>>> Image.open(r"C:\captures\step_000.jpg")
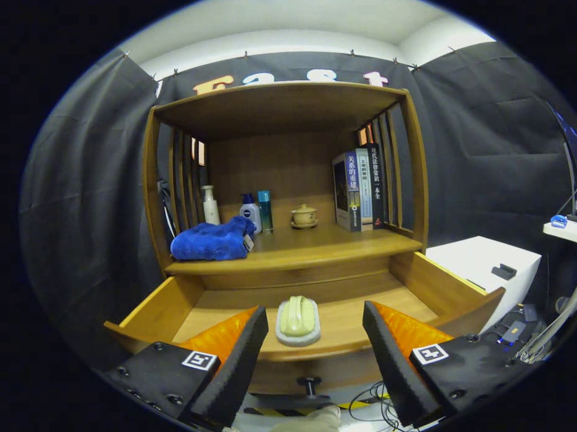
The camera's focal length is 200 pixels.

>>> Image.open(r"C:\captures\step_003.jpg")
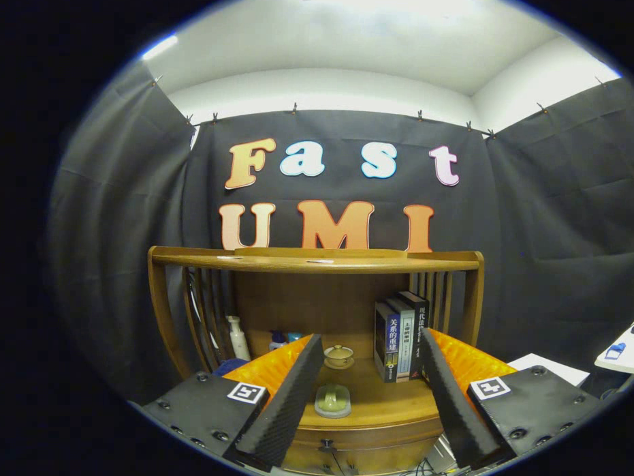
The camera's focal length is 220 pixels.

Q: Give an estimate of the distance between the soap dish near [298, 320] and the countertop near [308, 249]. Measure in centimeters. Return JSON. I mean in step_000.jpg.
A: {"result_cm": 17.5}
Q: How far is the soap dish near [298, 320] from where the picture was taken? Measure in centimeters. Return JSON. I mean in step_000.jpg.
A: {"result_cm": 29.7}
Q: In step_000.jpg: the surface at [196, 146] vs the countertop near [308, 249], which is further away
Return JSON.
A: {"result": "surface at [196, 146]"}
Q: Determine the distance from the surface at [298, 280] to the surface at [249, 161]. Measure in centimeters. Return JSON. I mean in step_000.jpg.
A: {"result_cm": 47.8}
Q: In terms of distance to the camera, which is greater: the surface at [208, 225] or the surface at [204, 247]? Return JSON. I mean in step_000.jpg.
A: {"result": "surface at [208, 225]"}
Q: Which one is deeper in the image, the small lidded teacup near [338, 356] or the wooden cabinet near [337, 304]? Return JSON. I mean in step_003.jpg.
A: {"result": "wooden cabinet"}
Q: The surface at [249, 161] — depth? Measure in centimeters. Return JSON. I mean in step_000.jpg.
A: {"result_cm": 68.6}
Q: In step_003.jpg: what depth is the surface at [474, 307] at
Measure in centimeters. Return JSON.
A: {"result_cm": 27.9}
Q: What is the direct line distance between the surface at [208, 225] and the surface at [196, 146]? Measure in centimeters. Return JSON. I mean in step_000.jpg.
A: {"result_cm": 30.3}
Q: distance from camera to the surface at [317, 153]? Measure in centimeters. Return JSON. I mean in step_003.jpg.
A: {"result_cm": 108.5}
